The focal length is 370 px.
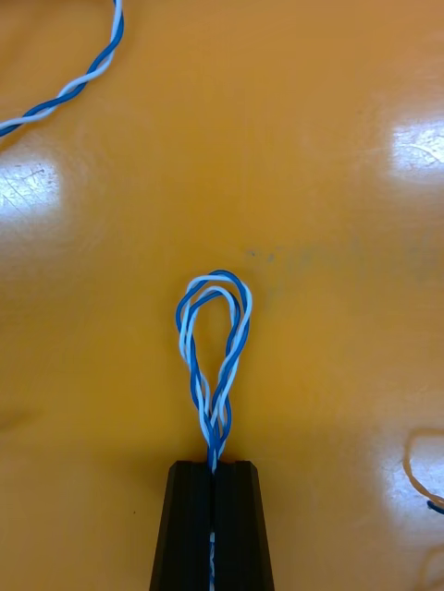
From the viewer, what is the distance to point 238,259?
0.283ft

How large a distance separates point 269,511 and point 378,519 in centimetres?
3.1

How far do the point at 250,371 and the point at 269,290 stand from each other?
21mm

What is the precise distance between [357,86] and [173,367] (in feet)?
0.252

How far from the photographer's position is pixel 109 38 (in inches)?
3.00

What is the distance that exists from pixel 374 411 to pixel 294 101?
7.8 centimetres

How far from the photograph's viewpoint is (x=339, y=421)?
3.76 inches

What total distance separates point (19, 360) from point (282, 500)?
8.0 cm

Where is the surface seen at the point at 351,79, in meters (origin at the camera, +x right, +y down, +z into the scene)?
(0.029, -0.046, 0.078)

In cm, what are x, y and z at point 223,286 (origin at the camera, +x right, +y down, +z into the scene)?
(0.2, -0.2, 8.7)

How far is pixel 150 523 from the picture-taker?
10.3 centimetres

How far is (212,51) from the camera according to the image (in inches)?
3.02

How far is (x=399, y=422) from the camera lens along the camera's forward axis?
0.313 feet

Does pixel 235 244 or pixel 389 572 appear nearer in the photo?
pixel 235 244

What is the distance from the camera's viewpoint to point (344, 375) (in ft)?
0.303

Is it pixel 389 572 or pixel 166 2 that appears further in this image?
pixel 389 572

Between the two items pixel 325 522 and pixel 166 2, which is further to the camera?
pixel 325 522

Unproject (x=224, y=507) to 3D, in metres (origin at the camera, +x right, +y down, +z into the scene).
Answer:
(0.002, 0.050, 0.085)

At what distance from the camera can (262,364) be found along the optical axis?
9.2 cm

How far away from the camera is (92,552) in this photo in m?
0.106

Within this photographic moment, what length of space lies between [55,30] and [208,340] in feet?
0.249
